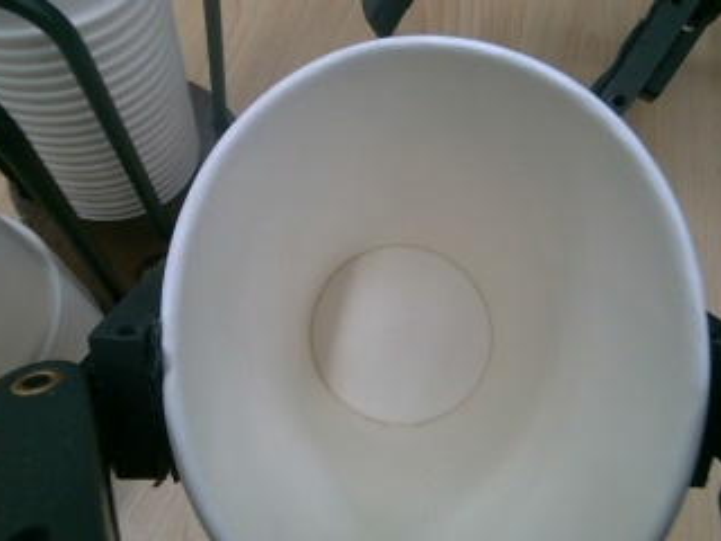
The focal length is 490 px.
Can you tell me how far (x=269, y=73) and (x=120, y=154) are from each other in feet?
0.467

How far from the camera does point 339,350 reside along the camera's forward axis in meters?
0.135

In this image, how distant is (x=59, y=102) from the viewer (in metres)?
0.147

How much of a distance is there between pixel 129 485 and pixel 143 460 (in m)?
0.130

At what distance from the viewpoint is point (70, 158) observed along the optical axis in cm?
17.0

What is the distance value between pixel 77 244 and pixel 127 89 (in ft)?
0.180

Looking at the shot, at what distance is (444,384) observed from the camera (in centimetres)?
13.0

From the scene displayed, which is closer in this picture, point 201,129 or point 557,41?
point 201,129

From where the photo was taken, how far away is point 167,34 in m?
0.167

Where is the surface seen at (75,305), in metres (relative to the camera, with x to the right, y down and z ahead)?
(-0.093, 0.011, 0.154)

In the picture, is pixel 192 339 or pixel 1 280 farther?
pixel 1 280

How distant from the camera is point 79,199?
19.4 centimetres

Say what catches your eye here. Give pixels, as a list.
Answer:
- cup (402,170)

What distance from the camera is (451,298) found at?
0.431ft

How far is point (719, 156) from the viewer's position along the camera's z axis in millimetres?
298

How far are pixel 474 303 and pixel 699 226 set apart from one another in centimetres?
21.3

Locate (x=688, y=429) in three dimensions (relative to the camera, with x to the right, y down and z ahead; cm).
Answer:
(4.4, 2.1, 6.7)

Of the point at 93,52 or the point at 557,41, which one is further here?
the point at 557,41
